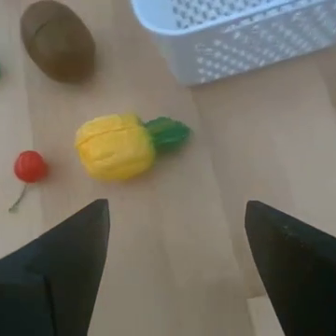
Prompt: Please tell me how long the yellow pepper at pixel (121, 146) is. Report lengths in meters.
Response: 0.07 meters.

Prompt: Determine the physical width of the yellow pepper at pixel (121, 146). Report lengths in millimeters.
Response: 43 millimeters.

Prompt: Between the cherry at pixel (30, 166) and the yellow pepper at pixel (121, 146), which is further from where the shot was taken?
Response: The cherry.

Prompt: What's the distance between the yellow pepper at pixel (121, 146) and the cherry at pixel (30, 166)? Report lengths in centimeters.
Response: 9 centimeters.

